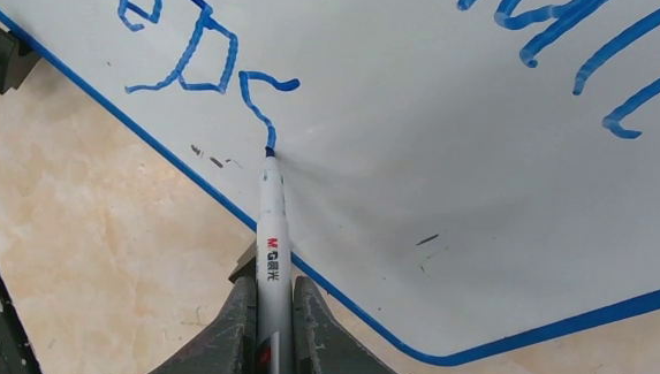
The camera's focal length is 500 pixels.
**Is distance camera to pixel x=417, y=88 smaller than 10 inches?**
yes

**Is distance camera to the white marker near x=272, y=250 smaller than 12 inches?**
yes

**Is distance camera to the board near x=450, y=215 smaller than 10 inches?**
yes

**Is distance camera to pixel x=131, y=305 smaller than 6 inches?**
no

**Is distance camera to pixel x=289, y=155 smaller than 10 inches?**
yes

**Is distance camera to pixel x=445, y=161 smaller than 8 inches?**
yes

